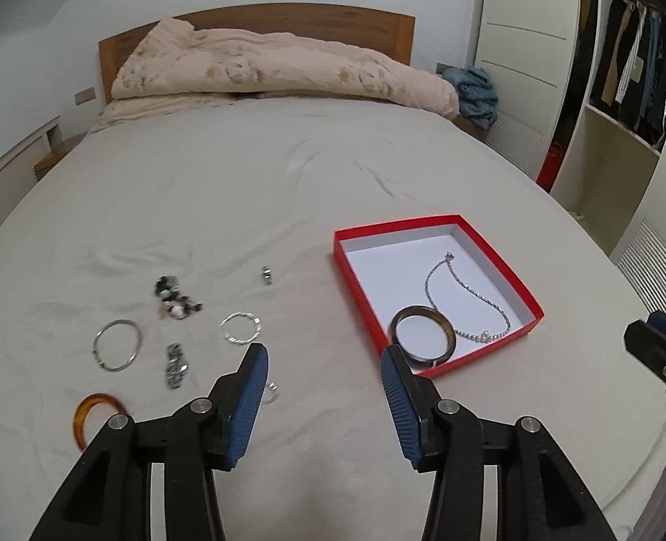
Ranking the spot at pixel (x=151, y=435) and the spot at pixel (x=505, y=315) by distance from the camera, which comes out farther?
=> The spot at pixel (x=505, y=315).
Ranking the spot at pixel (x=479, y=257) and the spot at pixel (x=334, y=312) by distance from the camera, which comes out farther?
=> The spot at pixel (x=479, y=257).
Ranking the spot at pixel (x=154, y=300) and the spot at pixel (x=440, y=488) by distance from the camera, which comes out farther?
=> The spot at pixel (x=154, y=300).
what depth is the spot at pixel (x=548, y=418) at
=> 22.2 cm.
